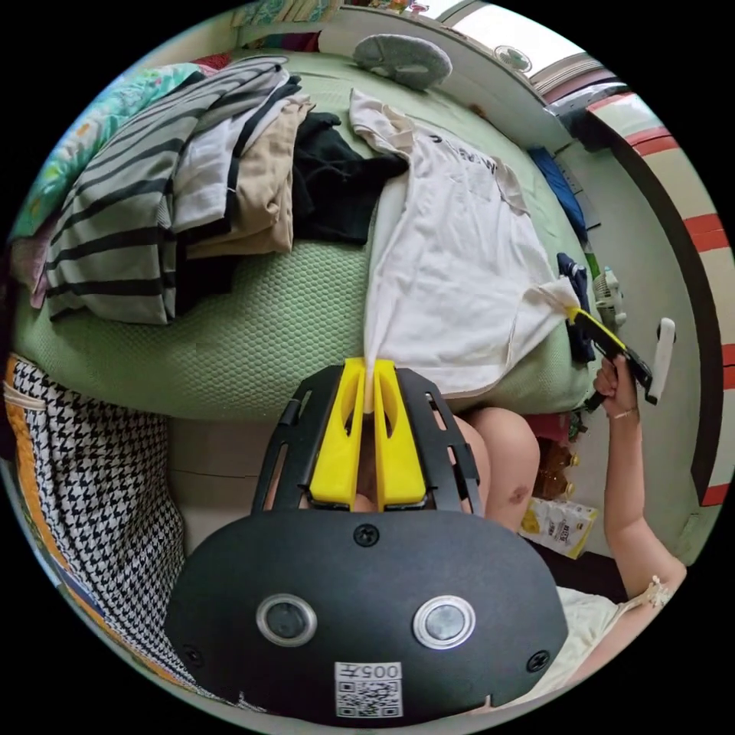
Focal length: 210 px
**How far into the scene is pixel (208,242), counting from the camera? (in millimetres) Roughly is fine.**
134 mm

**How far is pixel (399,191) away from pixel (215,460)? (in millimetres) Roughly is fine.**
840 mm

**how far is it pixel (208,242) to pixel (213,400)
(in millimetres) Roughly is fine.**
168 mm

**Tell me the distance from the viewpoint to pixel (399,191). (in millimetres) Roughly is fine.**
252 mm

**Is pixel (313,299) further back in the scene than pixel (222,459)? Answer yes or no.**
No

